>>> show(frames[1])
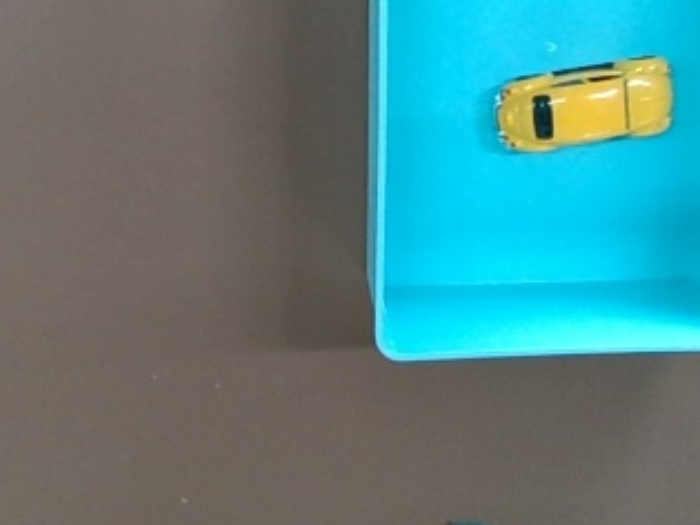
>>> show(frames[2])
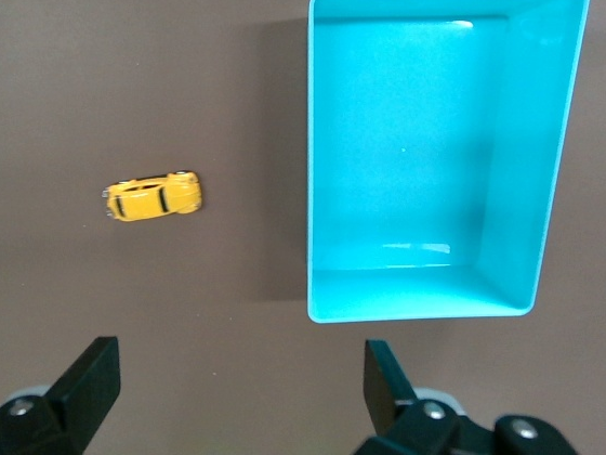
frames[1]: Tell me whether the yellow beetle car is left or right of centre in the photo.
Right
